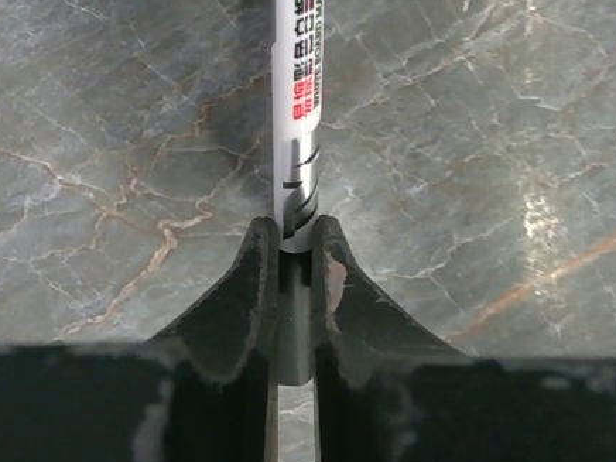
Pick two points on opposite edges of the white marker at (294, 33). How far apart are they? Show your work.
Actual size ≈ 1.0 cm
Edge pixels: (274, 33), (324, 33)
Size in the image = 324 - 274 = 50 px
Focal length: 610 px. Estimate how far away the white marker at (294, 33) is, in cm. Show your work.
Depth = focal length * actual size / size in the image = 610 * 1.0 / 50 = 12.2 cm
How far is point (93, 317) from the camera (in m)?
0.177
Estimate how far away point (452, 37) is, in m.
0.141
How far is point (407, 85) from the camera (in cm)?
14.6
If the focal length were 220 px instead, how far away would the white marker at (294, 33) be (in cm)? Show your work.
Depth = focal length * actual size / size in the image = 220 * 1.0 / 50 = 4.4 cm
